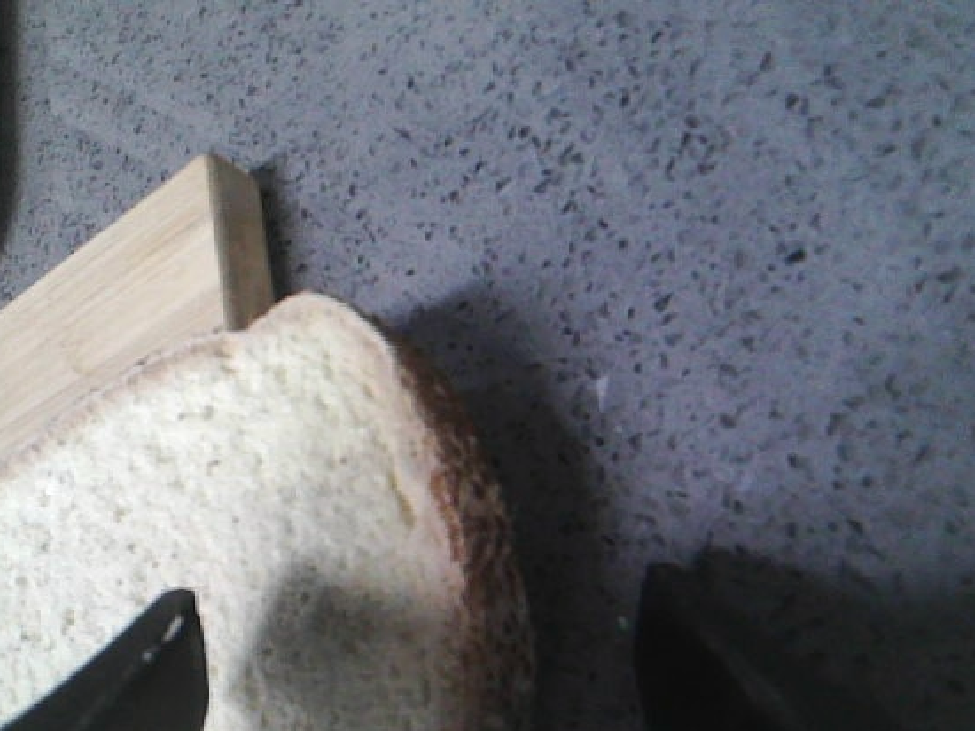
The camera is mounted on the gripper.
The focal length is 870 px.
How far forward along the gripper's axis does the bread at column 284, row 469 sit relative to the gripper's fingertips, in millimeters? About 28 millimeters along the axis.
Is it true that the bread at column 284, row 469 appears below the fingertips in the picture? No.
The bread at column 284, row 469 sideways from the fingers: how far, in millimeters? My estimate is 23 millimeters left.
